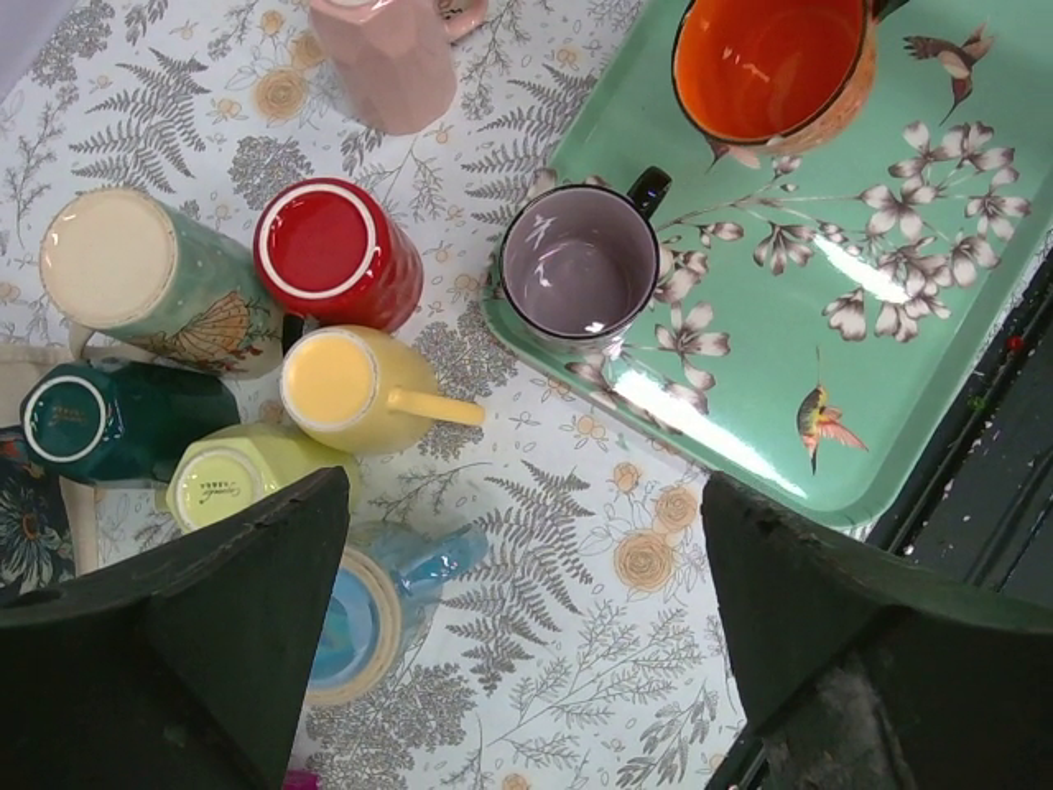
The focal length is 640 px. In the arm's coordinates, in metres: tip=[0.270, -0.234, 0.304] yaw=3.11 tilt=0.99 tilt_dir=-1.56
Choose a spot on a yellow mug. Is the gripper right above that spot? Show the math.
Yellow mug: at (239, 464)
Where the gripper would land: (547, 483)
Error right in the picture ≈ -0.160 m
Error up in the picture ≈ 0.007 m
Picture right, in the arm's axes = (cos(yaw), sin(yaw)) = (cos(3.11), sin(3.11)) = (-1.000, 0.032)
Picture up, in the arm's axes = (-sin(yaw), cos(yaw)) = (-0.032, -1.000)
Move = error right · picture right + error up · picture up = -0.160 · (-1.000, 0.032) + 0.007 · (-0.032, -1.000) = (0.160, -0.012) m
Target = tip + move = (0.270, -0.234) + (0.160, -0.012) = (0.430, -0.246) m
Length of the move = √(0.160² + (-0.012)²) = 0.160 m
Lined up (within 0.02 m)? 0.160 ≥ 0.02, so no
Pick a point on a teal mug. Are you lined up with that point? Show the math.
Teal mug: at (111, 420)
Where the gripper would land: (547, 483)
Error right in the picture ≈ -0.233 m
Error up in the picture ≈ 0.030 m
Picture right, in the arm's axes = (cos(yaw), sin(yaw)) = (cos(3.11), sin(3.11)) = (-1.000, 0.032)
Picture up, in the arm's axes = (-sin(yaw), cos(yaw)) = (-0.032, -1.000)
Move = error right · picture right + error up · picture up = -0.233 · (-1.000, 0.032) + 0.030 · (-0.032, -1.000) = (0.232, -0.037) m
Target = tip + move = (0.270, -0.234) + (0.232, -0.037) = (0.502, -0.271) m
Length of the move = √(0.232² + (-0.037)²) = 0.235 m
Lined up (within 0.02 m)? 0.235 ≥ 0.02, so no
